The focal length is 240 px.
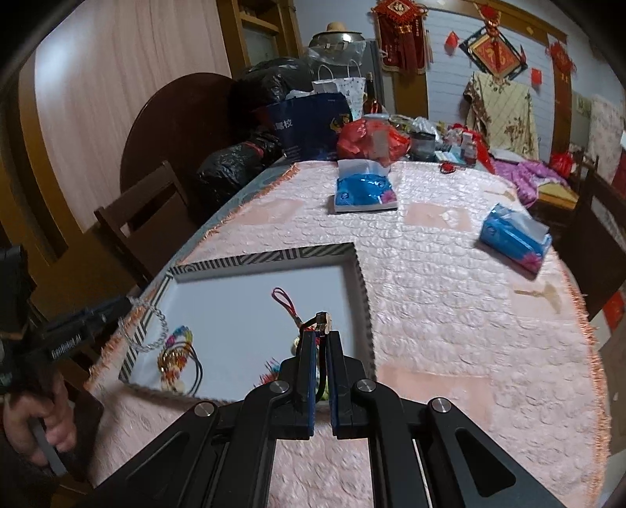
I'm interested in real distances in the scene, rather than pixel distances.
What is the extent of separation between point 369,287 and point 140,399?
1.209 ft

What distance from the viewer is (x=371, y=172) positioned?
0.466m

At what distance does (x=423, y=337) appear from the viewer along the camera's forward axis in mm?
261

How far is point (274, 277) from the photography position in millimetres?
374

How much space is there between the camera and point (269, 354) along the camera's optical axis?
27.7 centimetres

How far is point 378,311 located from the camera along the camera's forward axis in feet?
0.984

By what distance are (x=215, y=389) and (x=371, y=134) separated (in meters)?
0.719

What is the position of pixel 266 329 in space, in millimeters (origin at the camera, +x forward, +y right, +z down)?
(305, -62, 67)

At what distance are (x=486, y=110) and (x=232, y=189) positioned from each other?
2662mm

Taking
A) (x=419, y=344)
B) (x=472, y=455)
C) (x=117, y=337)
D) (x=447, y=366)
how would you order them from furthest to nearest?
1. (x=117, y=337)
2. (x=419, y=344)
3. (x=447, y=366)
4. (x=472, y=455)

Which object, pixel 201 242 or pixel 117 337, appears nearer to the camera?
pixel 117 337

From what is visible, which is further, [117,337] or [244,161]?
[244,161]

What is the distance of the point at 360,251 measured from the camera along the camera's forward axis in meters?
0.394

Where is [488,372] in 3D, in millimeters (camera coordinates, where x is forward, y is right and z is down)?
(207, 197, 108)

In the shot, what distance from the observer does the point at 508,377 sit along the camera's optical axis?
19.4cm

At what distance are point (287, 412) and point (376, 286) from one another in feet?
0.922

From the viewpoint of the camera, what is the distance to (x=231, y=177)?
2.670ft

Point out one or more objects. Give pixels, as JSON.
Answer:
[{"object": "coloured bead bracelet", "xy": [178, 352]}, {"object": "black cord necklace", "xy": [322, 321]}]
